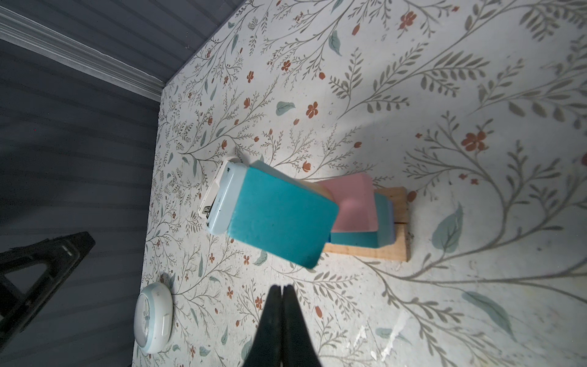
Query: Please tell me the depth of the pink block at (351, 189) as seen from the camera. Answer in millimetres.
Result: Maybe 114 millimetres.
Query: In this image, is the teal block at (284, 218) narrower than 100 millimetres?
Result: Yes
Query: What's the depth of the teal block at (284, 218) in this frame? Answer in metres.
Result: Close to 0.084 metres.
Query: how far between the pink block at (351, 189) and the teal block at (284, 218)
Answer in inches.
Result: 1.9 inches
